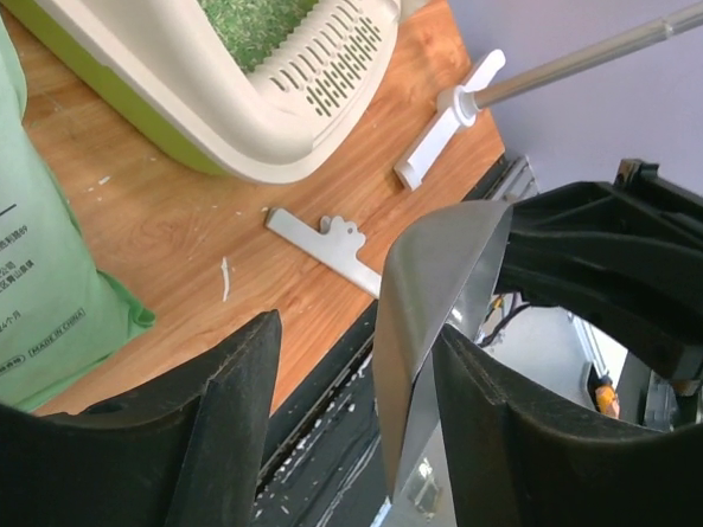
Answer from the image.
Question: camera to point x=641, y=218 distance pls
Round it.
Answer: Maybe 21 cm.

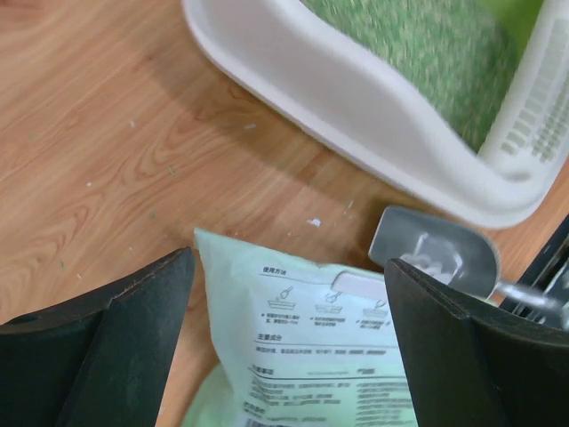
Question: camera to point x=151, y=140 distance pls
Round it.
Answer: Maybe 31 cm.

